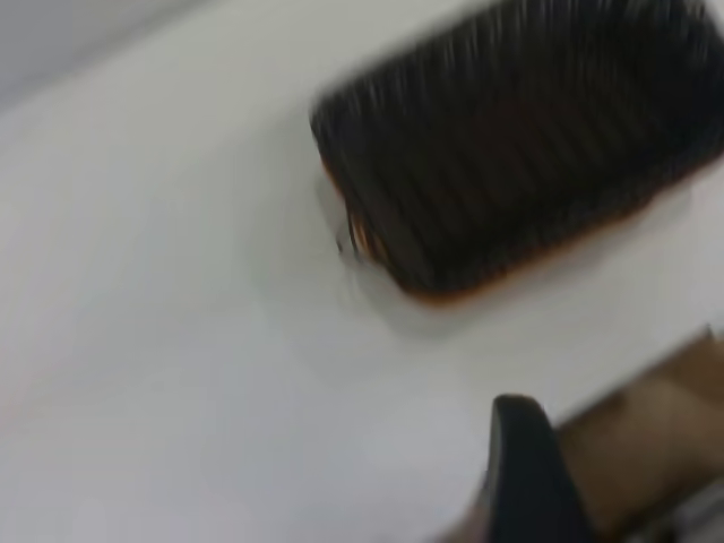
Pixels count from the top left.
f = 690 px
Prompt: Please tell me the depth of the nested baskets at column 509, row 148 as seen from the camera. Answer in mm. Number only.
Response: 604

Prompt: Please tell me the depth of point column 208, row 175 as seen from the camera. Answer in mm. Number only.
Response: 667

Prompt: Please tell me the depth of point column 353, row 283 as seen from the camera. Answer in mm. Number only.
Response: 622

Prompt: Please tell me the depth of point column 25, row 485 as seen from the camera. Answer in mm. Number only.
Response: 575

